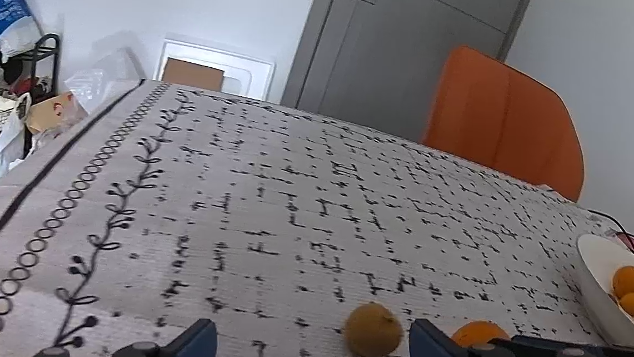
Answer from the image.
(1) For a vector drawn from the small brownish-yellow fruit at (373, 332) to the smaller brownish-orange fruit at (629, 279) in image coordinates, does its horizontal component point right or left?
A: right
B: left
Solution: A
(2) If the smaller brownish-orange fruit at (629, 279) is ranked as less distant from the camera than the small brownish-yellow fruit at (373, 332), is that ranking wrong or correct?
A: wrong
B: correct
Solution: A
(3) Quick one: tapping the small brownish-yellow fruit at (373, 332) to move it farther from the smaller brownish-orange fruit at (629, 279). right or left side, as seen in the image?
A: left
B: right
Solution: B
